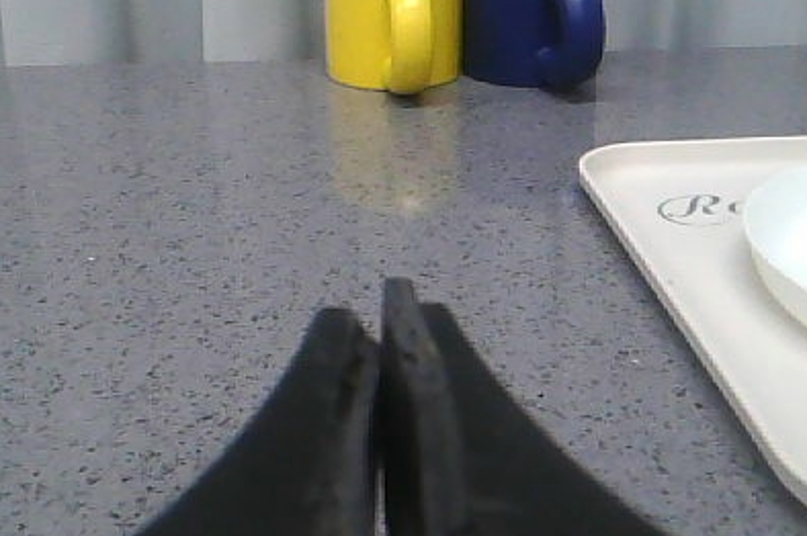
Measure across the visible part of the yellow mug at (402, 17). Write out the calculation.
Actual size ≈ 8.3 cm
Edges: (326, 17), (459, 17)
Apparent size = 459 − 326 = 133 px
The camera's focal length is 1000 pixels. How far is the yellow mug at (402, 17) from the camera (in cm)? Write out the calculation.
Distance from the camera = focal length × actual size ÷ apparent size = 1000 × 8.3 ÷ 133 = 62.4 cm
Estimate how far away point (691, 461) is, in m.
0.268
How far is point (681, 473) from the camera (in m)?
0.264
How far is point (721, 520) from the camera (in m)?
0.246
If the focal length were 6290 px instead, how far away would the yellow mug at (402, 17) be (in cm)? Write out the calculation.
Distance from the camera = focal length × actual size ÷ apparent size = 6290 × 8.3 ÷ 133 = 392.5 cm
